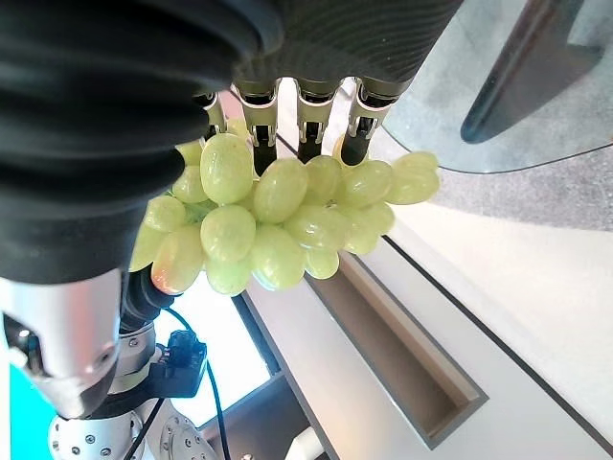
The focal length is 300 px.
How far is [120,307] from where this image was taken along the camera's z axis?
0.291 feet

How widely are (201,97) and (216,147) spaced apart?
3.6cm

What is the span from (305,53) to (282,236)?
0.191 feet

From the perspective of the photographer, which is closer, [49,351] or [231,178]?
[49,351]

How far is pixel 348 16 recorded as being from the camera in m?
0.068

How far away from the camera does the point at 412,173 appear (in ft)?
0.483

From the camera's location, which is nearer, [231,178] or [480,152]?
[231,178]

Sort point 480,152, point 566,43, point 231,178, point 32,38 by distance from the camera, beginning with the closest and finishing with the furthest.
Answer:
point 32,38
point 231,178
point 566,43
point 480,152

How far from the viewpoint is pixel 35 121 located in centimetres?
4.4

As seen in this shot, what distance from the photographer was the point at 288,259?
4.45 inches

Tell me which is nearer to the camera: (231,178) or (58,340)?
(58,340)

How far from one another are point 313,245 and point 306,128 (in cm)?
5.5

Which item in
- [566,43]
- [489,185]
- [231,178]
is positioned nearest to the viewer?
[231,178]

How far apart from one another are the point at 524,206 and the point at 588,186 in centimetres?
17.7

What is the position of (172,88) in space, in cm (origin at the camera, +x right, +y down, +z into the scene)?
(-2.2, -2.9, 5.7)

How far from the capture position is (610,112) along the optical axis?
384 mm

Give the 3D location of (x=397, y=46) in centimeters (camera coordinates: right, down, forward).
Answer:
(2.7, -5.0, 7.7)

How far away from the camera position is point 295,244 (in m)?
0.115

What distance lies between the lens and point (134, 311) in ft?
0.617

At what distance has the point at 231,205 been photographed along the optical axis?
0.370ft

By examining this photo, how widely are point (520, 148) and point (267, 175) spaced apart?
57.5 cm

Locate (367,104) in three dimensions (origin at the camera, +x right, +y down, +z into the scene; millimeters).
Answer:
(29, -53, 117)
